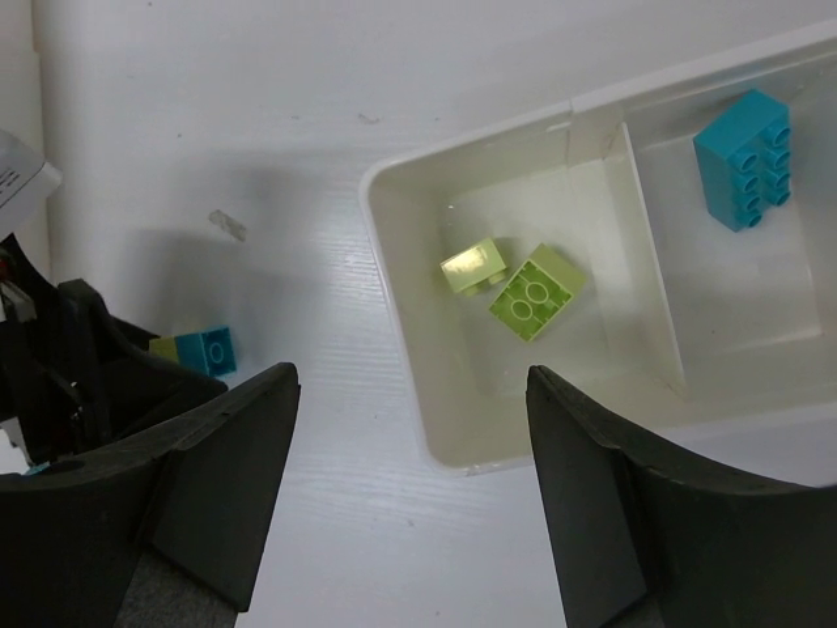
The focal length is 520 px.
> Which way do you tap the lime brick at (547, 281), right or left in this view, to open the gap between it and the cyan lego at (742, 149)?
left
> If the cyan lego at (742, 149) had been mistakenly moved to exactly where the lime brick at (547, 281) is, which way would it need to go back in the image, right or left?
right
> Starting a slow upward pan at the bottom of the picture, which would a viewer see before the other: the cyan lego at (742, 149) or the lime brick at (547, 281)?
the lime brick
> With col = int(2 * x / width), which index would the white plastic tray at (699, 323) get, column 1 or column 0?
column 1
